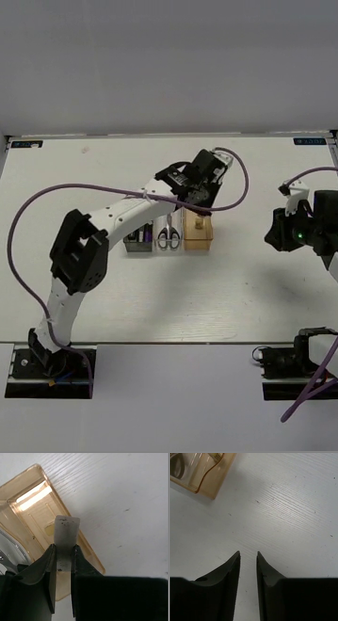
Would you need to slide right to line up with the tiny tan block at <49, 529>? Return a boolean. Answer: False
What's the approach-axis offset to the tiny tan block at <49, 529> from the fingertips? Report lengths in millimeters. Number only. Answer: 84
Which way is the translucent orange-tan bin at <5, 505> from the fingertips, left or right, and how far? Report lengths in millimeters. Number only. Positive means left. Answer: 98
What is the separation between the fingertips and the grey eraser block at <66, 533>? Report lengths in millimeters. Number only. Answer: 17
In the direction the fingers point, how far is the translucent orange-tan bin at <5, 505> ahead of the jaws? Report lengths in millimeters. Number only. Answer: 105
